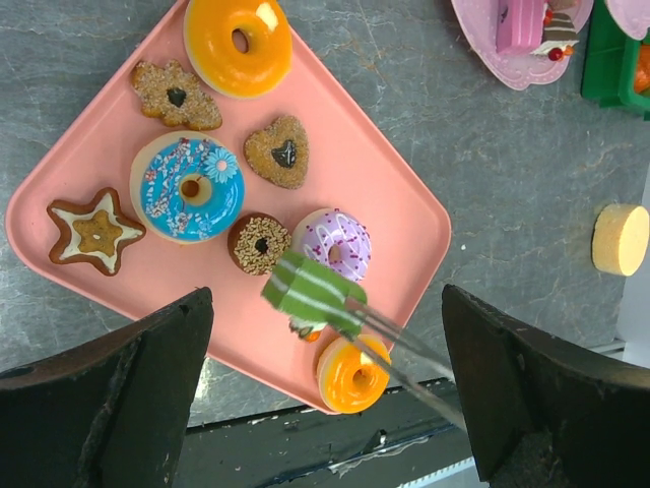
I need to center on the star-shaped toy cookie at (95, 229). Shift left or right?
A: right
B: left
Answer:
B
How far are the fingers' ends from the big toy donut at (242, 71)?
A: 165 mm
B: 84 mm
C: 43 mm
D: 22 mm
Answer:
A
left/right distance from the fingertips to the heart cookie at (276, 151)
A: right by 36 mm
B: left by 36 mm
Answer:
B
